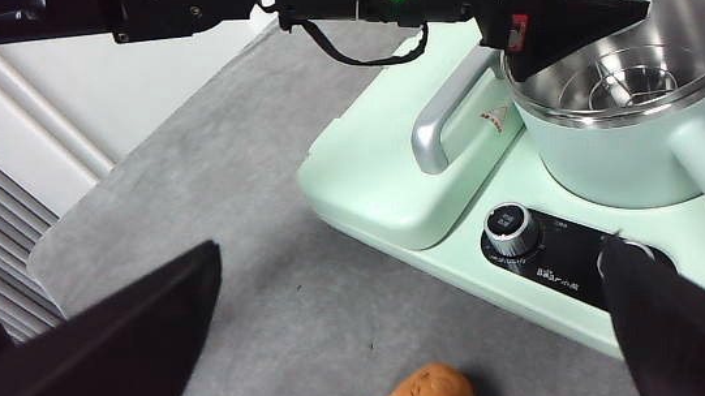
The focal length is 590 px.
(1) For a narrow frame that holds only half the photo, left or right, which half should go in so the knob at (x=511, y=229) is included? Return JSON.
Solution: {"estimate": "right"}
(2) Suppose the frame were flipped horizontally; would the knob then be rightward of the lid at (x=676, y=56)? Return JSON.
Solution: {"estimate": "yes"}
(3) If you swept your eyes down from the top edge of the picture, which of the lid or the knob would you come to first? Return JSON.
Solution: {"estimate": "the lid"}
(4) From the camera's perspective, should a hand pushing the lid sideways away from the gripper start on its right or left side? Return JSON.
Solution: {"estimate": "left"}
